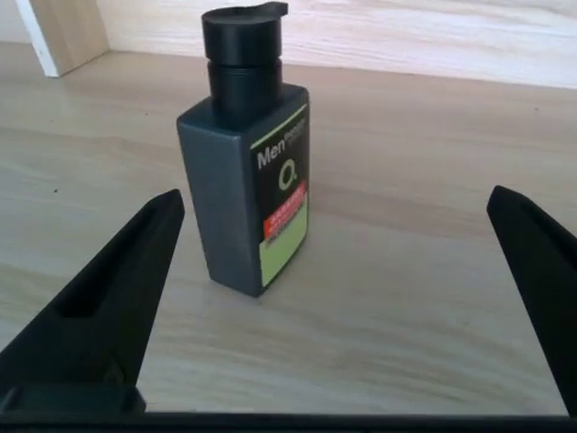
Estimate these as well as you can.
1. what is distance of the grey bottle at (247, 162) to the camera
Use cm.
16.3 cm
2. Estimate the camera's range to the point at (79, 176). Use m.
0.314 m
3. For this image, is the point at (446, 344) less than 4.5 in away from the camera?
no
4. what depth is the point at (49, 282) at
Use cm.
23.2 cm
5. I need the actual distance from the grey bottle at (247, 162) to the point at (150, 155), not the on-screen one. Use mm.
199 mm
